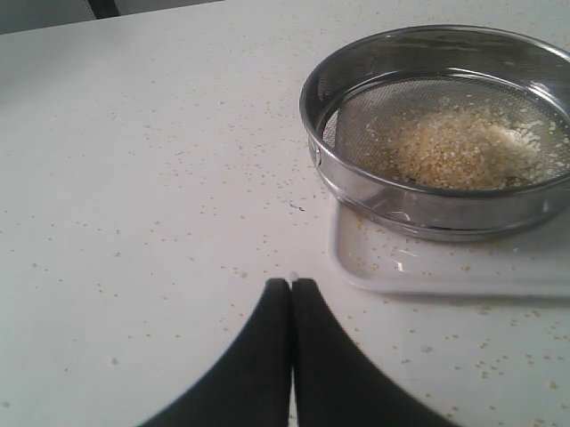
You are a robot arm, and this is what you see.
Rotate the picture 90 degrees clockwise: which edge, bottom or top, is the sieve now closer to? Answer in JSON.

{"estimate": "bottom"}

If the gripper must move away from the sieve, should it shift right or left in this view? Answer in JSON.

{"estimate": "left"}

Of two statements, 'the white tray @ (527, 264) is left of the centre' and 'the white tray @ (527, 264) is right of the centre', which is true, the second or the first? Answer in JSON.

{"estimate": "the second"}

